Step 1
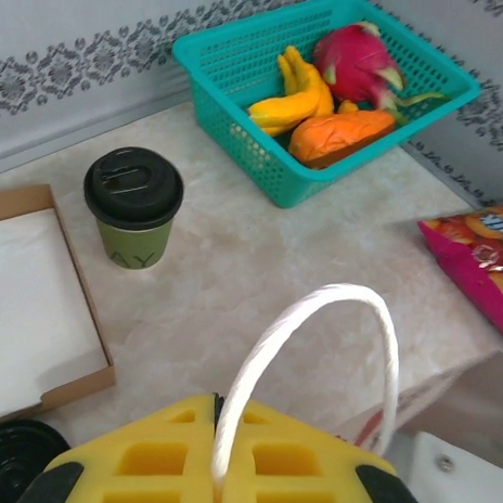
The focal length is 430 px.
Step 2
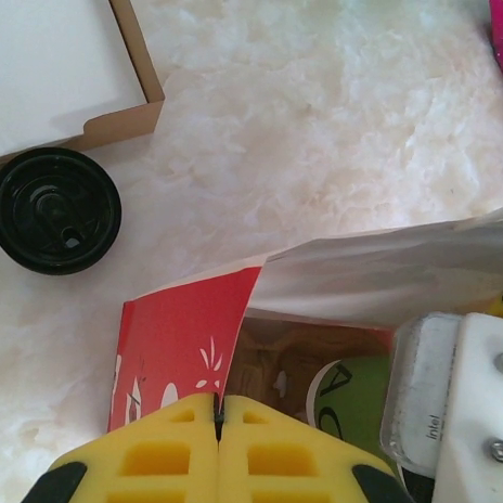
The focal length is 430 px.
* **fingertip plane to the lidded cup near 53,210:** 23 centimeters
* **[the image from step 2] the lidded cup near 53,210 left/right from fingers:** Left: 12 centimeters
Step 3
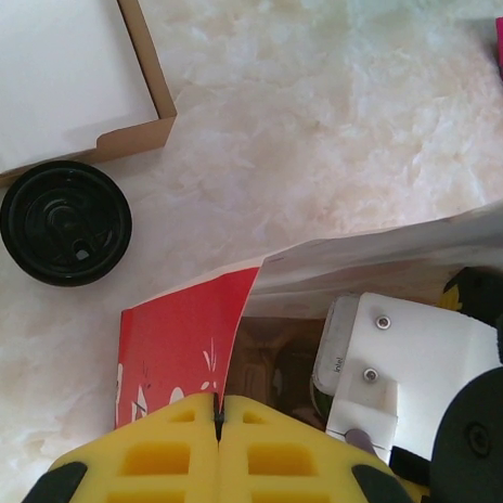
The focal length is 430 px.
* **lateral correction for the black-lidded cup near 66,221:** Left
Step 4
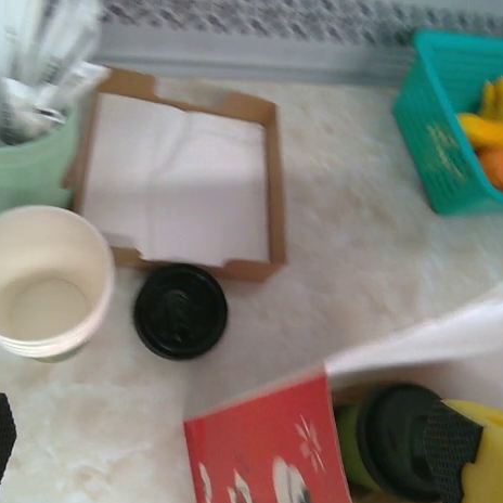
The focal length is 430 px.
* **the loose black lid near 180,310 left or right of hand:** Left
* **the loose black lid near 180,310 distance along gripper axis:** 28 centimeters
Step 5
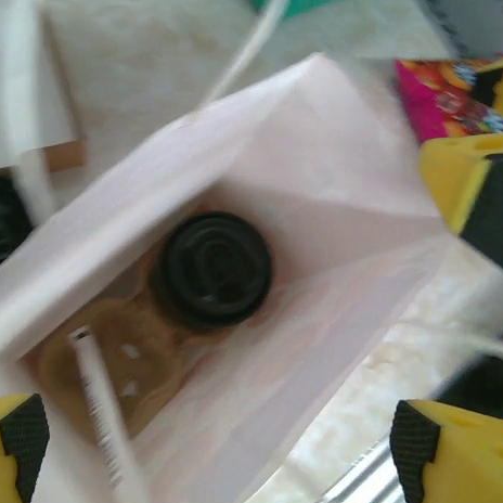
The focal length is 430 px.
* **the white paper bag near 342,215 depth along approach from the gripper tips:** 18 centimeters
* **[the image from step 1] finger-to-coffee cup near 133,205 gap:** 28 centimeters
